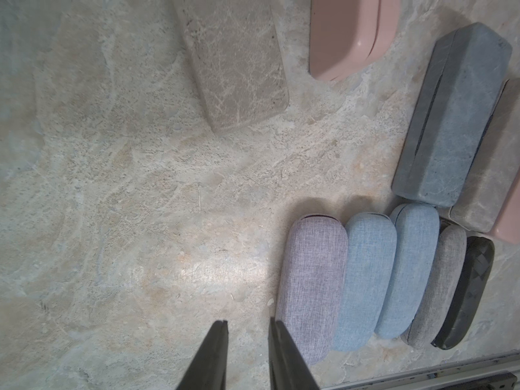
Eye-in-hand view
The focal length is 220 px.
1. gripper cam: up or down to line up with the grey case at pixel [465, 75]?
Up
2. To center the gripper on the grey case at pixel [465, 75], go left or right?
Right
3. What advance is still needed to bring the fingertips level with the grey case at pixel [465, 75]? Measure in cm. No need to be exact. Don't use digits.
Eighteen centimetres
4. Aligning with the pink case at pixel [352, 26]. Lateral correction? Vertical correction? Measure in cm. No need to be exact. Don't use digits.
Right seven centimetres; up twelve centimetres
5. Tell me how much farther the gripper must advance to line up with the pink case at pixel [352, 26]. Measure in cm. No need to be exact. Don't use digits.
Eleven centimetres
